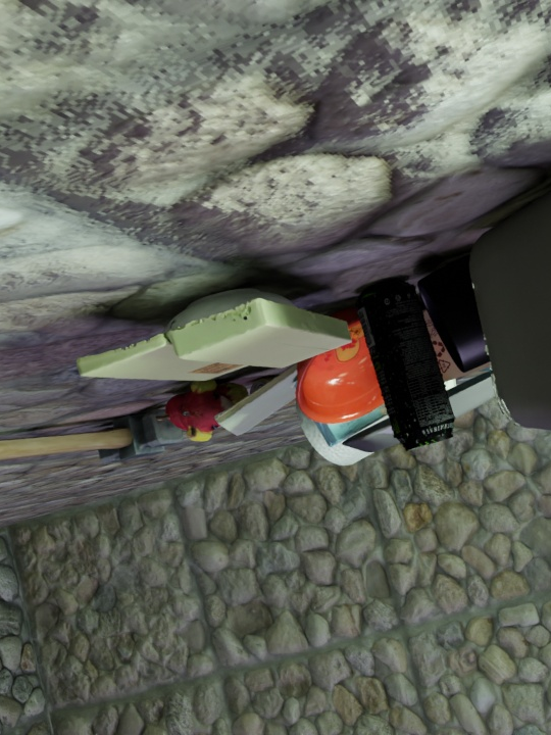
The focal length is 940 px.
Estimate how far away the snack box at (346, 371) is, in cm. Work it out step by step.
Edges: (342, 314), (375, 424)
Physical size ≈ 11.5 cm
Size in the image = √((375 - 342)² + (424 - 314)²) = 115 px
Distance from the camera = focal length · physical size / size in the image = 940 · 11.5 / 115 = 94.0 cm
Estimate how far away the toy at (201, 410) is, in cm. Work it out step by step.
Edges: (233, 382), (187, 438)
Physical size ≈ 8.2 cm
Size in the image = √((233 - 187)² + (438 - 382)²) = 72 px
Distance from the camera = focal length · physical size / size in the image = 940 · 8.2 / 72 = 107.1 cm
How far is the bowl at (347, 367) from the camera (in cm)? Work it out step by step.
Edges: (341, 312), (371, 412)
Physical size ≈ 9.6 cm
Size in the image = √((371 - 341)² + (412 - 312)²) = 104 px
Distance from the camera = focal length · physical size / size in the image = 940 · 9.6 / 104 = 86.8 cm
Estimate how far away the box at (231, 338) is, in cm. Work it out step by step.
Edges: (76, 364), (347, 323)
Physical size ≈ 19.4 cm
Size in the image = √((347 - 76)² + (364 - 323)²) = 274 px
Distance from the camera = focal length · physical size / size in the image = 940 · 19.4 / 274 = 66.6 cm
